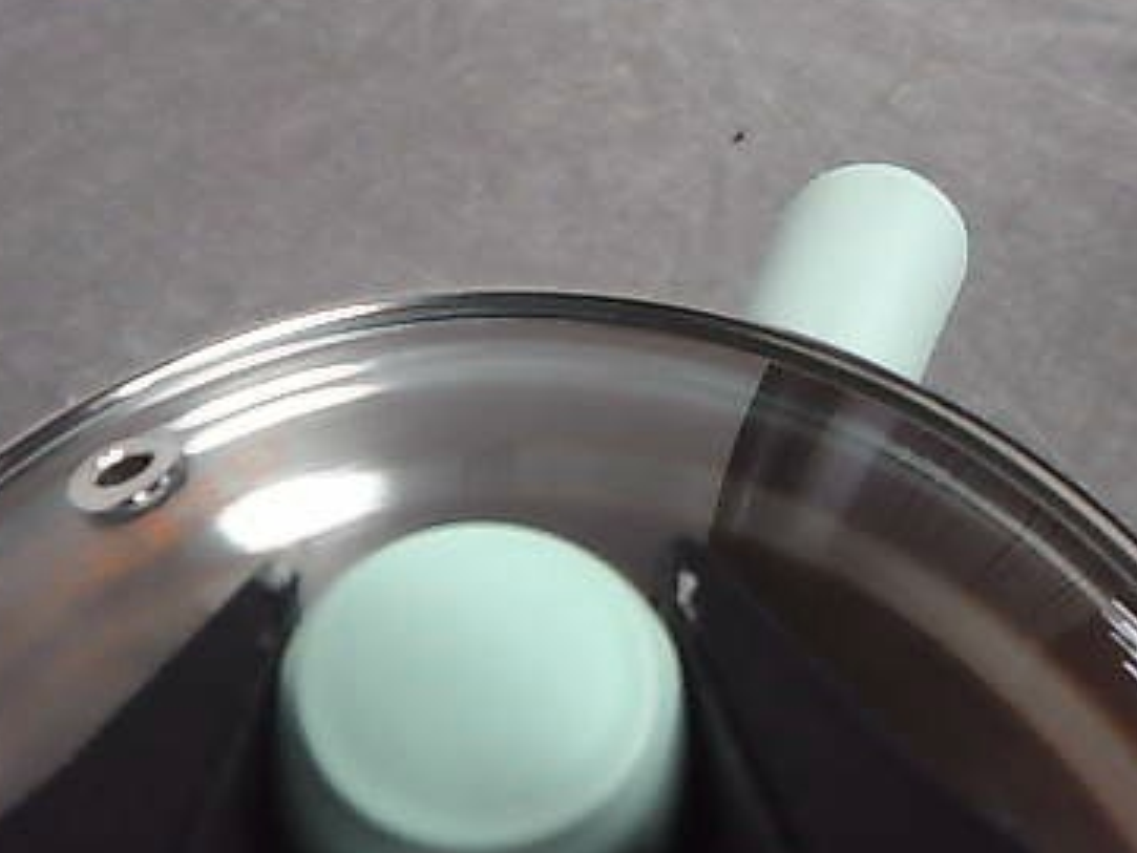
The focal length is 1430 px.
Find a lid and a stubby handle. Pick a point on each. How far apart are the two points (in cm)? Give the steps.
Lid: pixel (962, 574), depth ~ 17.0 cm
Stubby handle: pixel (858, 265), depth ~ 22.6 cm
Difference across the image ~ 3.6 cm
Depth difference = 22.6 - 17.0 = 5.6 cm
Distance = sqrt(difference across the image**2 + depth difference**2) = sqrt(3.6**2 + 5.6**2) = 6.7 cm
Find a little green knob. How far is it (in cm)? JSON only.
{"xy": [480, 681], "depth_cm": 10.3}
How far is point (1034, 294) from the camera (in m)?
0.390
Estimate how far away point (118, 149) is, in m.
0.451
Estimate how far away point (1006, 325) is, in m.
0.383
